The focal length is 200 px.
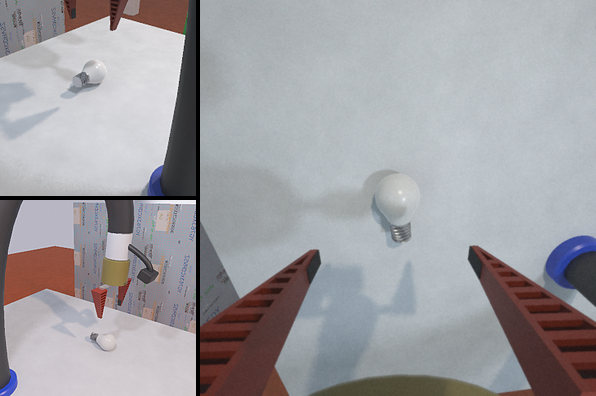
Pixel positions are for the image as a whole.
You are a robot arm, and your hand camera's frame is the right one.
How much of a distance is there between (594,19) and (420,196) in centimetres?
25.3

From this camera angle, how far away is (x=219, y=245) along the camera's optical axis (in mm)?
272

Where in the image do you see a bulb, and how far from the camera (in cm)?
[398, 204], 21.2 cm

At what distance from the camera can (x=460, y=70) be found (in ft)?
0.706

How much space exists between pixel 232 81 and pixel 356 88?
12.2 centimetres

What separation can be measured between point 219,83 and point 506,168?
0.330 metres

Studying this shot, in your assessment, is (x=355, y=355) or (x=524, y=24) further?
(x=355, y=355)

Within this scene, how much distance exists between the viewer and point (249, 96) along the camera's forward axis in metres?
0.210

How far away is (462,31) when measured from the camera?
202mm

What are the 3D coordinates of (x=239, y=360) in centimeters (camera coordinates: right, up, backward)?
(-5.2, -5.4, -6.7)

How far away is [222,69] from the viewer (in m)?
0.200

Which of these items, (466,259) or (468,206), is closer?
(468,206)

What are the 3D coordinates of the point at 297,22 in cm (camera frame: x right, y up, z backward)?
(-9.3, 16.4, -19.1)

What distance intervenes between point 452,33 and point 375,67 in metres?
0.083

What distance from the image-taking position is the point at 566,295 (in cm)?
35.8

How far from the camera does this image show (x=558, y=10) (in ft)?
0.661

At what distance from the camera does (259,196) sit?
25.1 centimetres

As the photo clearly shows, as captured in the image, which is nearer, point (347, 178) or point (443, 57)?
point (443, 57)
